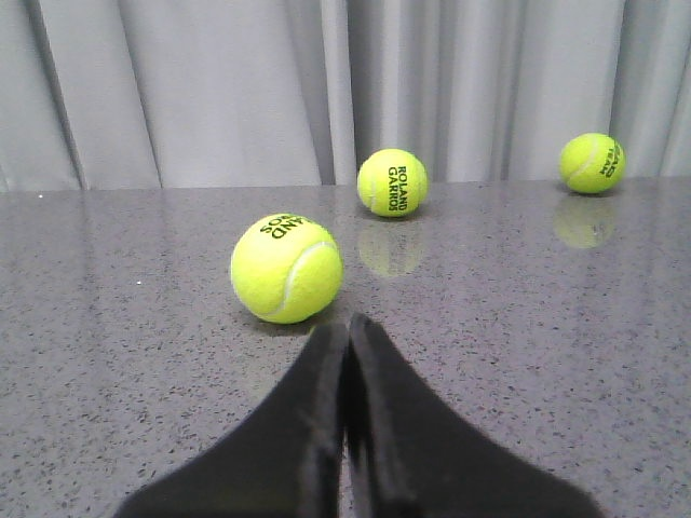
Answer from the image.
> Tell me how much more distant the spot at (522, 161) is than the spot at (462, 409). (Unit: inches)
16.3 inches
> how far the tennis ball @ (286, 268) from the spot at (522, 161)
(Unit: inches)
18.1 inches
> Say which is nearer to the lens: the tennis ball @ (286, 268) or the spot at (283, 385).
the spot at (283, 385)
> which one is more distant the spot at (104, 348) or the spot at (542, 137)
the spot at (542, 137)
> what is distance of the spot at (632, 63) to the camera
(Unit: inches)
24.6 inches
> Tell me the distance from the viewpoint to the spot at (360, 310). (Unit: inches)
13.9 inches
